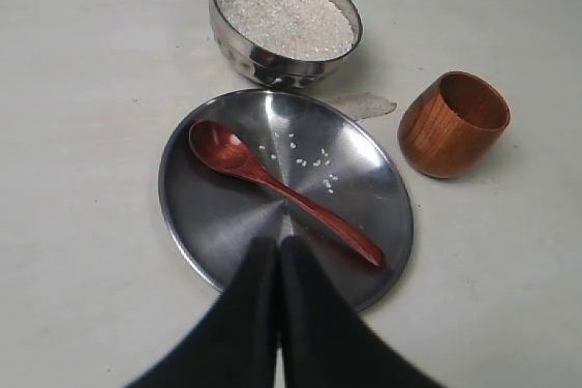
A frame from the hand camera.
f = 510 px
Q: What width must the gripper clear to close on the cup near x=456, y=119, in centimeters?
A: 10
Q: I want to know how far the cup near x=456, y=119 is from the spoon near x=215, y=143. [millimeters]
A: 196
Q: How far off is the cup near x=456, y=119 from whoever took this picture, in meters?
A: 0.42
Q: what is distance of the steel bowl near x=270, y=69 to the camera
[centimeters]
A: 42
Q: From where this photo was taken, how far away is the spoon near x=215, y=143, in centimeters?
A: 40
